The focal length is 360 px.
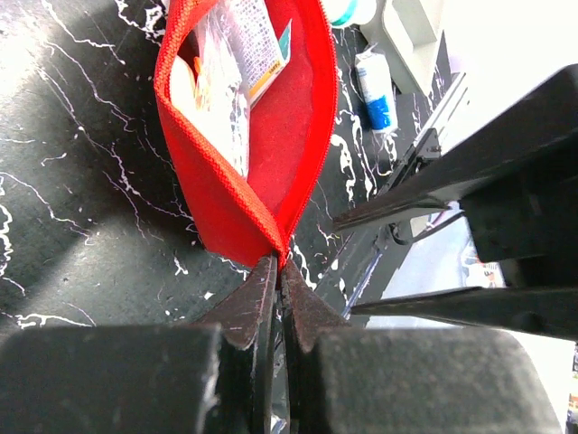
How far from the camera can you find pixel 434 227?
1.931 feet

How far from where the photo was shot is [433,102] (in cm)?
57.6

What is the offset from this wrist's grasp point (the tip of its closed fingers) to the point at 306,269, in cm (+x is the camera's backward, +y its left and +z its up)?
(-20.3, -2.6, -3.1)

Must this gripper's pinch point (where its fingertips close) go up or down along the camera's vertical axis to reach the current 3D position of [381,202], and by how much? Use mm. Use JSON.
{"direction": "up", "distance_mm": 27}

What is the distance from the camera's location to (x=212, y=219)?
0.507 ft

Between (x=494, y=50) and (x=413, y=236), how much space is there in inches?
15.53

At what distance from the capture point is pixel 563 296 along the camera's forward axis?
0.125 meters

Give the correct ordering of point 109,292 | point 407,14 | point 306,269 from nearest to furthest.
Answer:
point 109,292 → point 306,269 → point 407,14

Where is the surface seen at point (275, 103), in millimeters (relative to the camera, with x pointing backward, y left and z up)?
(-194, 3, 64)

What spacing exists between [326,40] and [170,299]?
0.187 m

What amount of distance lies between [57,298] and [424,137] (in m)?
0.526

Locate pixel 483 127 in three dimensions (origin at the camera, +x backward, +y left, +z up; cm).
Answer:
(-14.2, -8.1, 3.7)

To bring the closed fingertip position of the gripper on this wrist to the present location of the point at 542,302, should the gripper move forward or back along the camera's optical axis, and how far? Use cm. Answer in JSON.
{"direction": "back", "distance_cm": 2.0}

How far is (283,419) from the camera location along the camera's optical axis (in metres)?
0.337

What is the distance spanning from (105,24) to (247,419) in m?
0.220

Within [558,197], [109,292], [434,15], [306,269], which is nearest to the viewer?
[558,197]

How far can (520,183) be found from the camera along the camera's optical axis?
15.5 cm

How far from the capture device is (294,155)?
0.620 feet

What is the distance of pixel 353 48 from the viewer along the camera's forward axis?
0.386 m

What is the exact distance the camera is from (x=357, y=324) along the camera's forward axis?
435 millimetres

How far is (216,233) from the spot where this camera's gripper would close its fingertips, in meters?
0.034

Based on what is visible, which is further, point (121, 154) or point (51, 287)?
point (121, 154)

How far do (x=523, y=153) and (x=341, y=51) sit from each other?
11.25 inches

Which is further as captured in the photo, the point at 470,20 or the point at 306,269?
the point at 470,20

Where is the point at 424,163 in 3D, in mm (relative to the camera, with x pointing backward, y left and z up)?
(-528, -212, 84)

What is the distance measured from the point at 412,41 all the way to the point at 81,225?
48.7 centimetres

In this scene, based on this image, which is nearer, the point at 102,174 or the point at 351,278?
the point at 102,174
